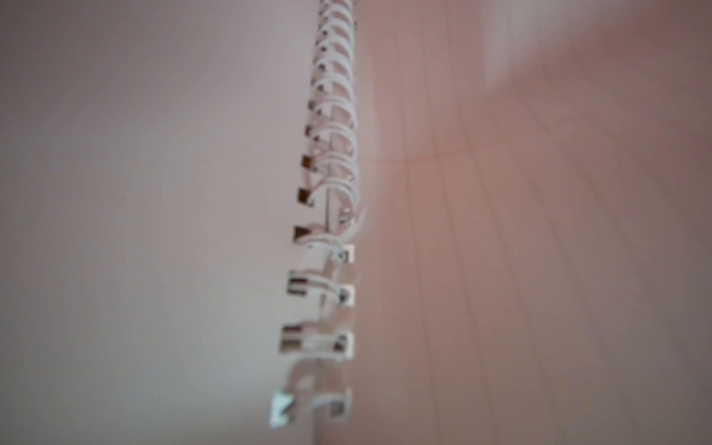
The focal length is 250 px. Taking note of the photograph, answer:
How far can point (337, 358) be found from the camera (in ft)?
0.305

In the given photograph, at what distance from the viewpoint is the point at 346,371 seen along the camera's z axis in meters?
0.084

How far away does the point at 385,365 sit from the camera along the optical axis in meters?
0.084

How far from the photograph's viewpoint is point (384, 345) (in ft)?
0.283

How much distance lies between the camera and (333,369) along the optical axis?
0.088 m

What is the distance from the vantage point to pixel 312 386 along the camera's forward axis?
0.065m

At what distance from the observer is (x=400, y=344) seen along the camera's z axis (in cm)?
8.6

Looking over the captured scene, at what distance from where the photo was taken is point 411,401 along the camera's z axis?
6.7 cm

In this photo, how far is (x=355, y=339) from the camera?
3.41 inches
